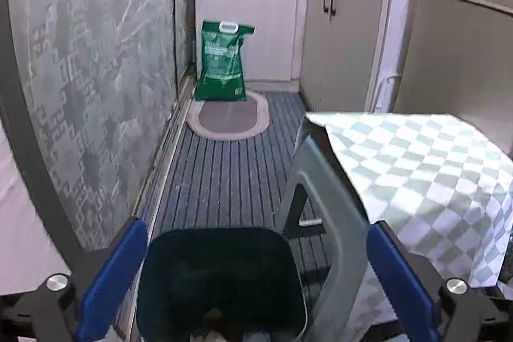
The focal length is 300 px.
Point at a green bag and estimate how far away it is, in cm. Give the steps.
Location: (220, 81)
Edges: (220, 100), (228, 22)
Apparent size = sqrt((228 - 220)^2 + (100 - 22)^2) = 78 px
True size ≈ 41.4 cm
Depth = focal length * true size / apparent size = 300 * 41.4 / 78 = 159.2 cm
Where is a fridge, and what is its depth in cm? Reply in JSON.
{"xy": [491, 12], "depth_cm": 36.2}
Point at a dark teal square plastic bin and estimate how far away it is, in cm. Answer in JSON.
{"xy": [242, 273], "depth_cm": 51.8}
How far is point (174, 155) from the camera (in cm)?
107.6
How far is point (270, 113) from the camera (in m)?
1.475
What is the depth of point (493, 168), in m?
0.332
